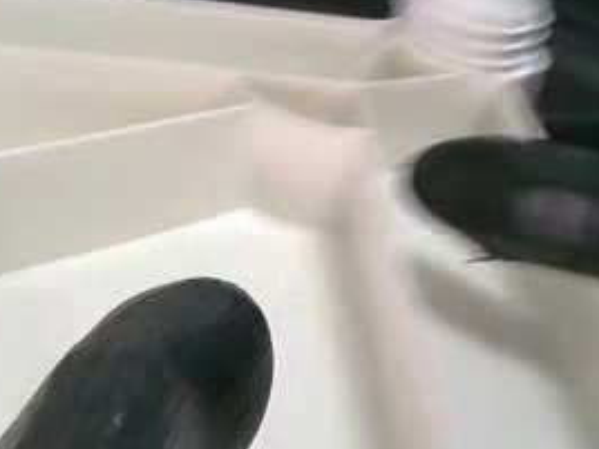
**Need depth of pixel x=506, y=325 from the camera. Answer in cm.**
It's 21.5cm away.

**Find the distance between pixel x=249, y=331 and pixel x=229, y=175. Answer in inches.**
I get 6.3in.

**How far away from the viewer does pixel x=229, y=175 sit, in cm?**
Depth: 25.2cm.

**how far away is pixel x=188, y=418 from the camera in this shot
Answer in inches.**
3.0in.

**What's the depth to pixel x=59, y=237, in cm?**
The depth is 22.8cm.

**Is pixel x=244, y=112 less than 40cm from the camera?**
Yes.

